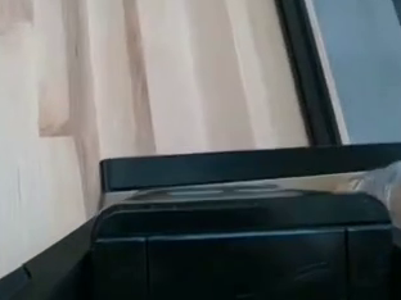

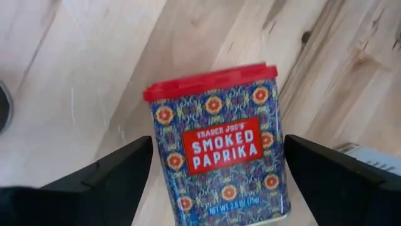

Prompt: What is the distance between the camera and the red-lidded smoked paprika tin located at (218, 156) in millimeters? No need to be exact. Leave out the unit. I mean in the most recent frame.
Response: 94

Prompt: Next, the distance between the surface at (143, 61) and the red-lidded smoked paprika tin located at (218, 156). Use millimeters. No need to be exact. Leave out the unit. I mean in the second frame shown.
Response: 77

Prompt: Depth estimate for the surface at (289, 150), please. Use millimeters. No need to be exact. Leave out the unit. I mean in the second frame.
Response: 101

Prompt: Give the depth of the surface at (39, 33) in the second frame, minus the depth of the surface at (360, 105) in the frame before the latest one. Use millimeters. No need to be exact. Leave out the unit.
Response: -1325

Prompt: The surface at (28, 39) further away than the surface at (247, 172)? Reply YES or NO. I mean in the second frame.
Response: YES

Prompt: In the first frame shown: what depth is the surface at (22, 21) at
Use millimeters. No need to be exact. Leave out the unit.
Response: 335

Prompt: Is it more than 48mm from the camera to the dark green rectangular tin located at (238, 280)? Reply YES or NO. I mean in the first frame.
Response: YES

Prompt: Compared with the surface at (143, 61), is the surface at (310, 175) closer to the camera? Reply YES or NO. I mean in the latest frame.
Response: YES

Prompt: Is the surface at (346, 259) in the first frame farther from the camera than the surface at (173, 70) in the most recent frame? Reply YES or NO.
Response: NO

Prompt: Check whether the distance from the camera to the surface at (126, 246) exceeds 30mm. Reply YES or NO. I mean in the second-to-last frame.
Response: YES

